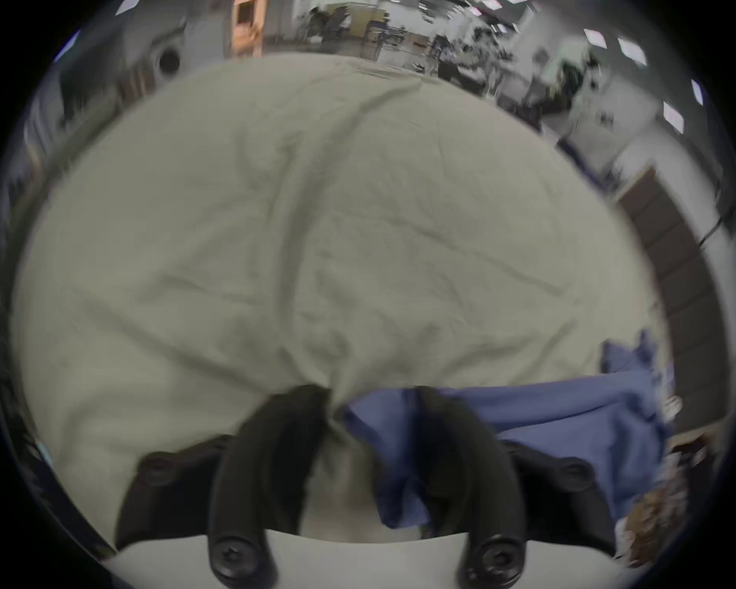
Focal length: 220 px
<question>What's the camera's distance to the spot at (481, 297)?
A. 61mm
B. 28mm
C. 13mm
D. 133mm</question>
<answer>D.</answer>
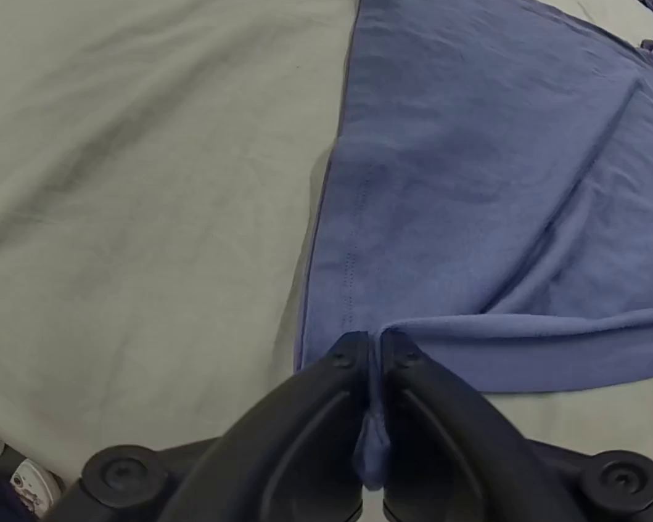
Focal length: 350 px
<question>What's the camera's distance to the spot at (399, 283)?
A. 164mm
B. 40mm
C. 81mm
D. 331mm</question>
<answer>A.</answer>
